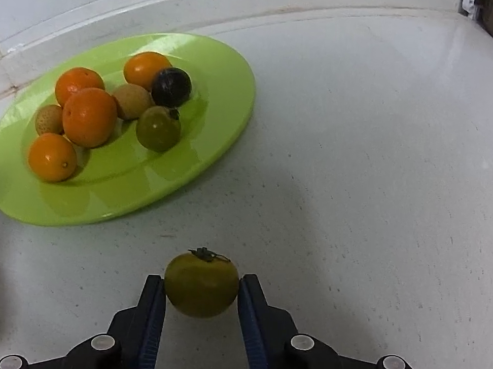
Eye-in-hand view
**Question:** Am I right that the green stemmed fruit near <202, 282> is wider than 1 centimeter?
A. No B. Yes
**Answer:** B.

**Question:** Need the closer of the green stemmed fruit near <202, 282> and the green plate near <222, 125> to the camera.
A. the green stemmed fruit B. the green plate
**Answer:** A.

